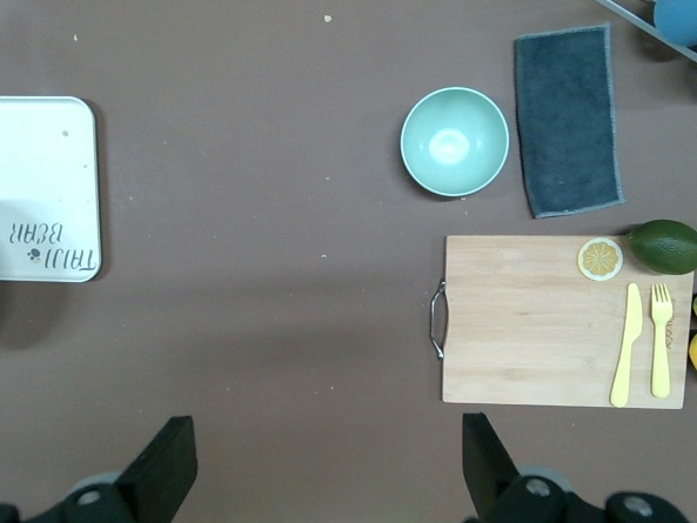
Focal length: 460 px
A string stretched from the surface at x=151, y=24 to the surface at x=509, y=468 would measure seventy-two centimetres.
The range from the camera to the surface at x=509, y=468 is eleven centimetres.
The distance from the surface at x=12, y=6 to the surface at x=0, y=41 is five centimetres.
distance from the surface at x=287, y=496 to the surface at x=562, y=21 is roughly seventy-eight centimetres
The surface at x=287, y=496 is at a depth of seventy centimetres.
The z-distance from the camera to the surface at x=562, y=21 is fifty-eight centimetres.
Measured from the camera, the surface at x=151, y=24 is sixty-three centimetres away.
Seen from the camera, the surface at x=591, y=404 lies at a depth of sixty-three centimetres.
